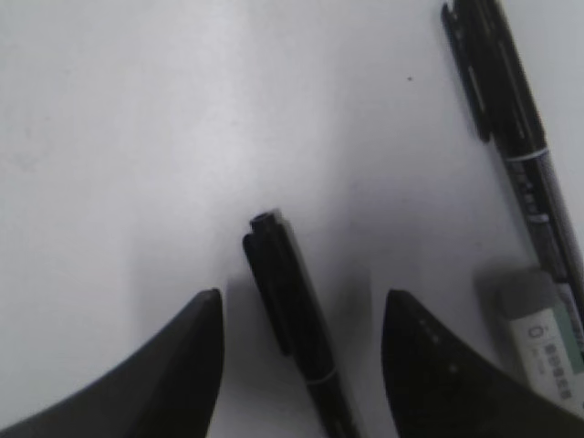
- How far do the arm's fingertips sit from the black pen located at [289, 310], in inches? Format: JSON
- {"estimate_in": 0.3}
